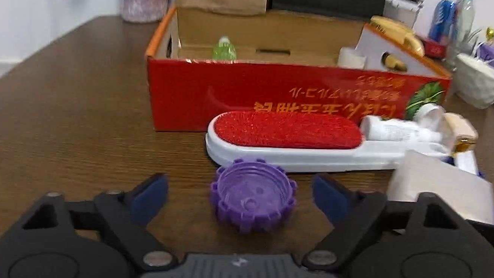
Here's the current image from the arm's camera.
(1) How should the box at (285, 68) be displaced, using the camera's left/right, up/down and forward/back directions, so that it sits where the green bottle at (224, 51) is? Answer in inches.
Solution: left 2.2 / up 1.6 / forward 5.2
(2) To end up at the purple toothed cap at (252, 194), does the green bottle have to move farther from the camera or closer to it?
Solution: closer
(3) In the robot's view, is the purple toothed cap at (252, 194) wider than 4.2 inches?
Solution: Nope
